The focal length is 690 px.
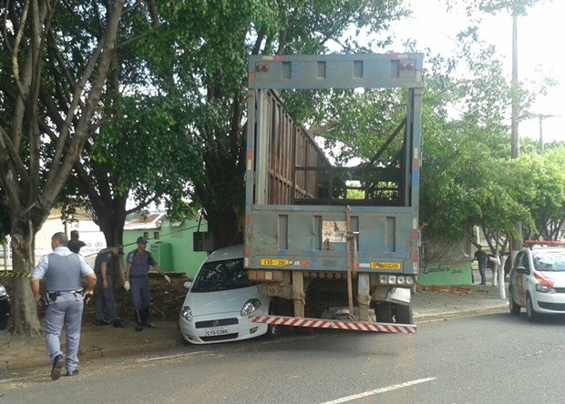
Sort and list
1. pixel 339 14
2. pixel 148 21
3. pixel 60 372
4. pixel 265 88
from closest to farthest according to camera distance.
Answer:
pixel 60 372
pixel 265 88
pixel 148 21
pixel 339 14

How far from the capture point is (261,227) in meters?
9.57

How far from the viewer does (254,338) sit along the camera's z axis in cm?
1127

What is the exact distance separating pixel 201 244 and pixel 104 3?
6242 millimetres

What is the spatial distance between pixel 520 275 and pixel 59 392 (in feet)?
32.7

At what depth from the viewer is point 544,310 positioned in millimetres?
12906

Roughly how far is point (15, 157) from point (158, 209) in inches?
413

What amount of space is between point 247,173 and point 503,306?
9702 millimetres

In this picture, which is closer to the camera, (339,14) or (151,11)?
(151,11)

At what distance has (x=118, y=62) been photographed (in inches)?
556

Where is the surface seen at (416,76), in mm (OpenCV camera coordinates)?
(1823, -1711, 9445)

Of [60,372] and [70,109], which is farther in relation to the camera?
[70,109]

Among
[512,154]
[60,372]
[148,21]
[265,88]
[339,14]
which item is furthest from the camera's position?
[512,154]

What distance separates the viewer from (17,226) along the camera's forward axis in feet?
35.0

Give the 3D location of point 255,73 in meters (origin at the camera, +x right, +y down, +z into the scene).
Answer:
(-0.38, -1.81, 9.71)

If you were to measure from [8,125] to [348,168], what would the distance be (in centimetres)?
699

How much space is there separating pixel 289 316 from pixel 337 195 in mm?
5196

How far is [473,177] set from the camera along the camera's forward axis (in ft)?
62.2

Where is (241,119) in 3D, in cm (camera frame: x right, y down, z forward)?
(-95, -188, 1579)

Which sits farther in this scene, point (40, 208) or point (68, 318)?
point (40, 208)

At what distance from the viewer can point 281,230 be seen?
9547mm

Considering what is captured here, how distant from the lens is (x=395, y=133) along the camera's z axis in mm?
13617

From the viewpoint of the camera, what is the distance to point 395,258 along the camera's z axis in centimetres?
933
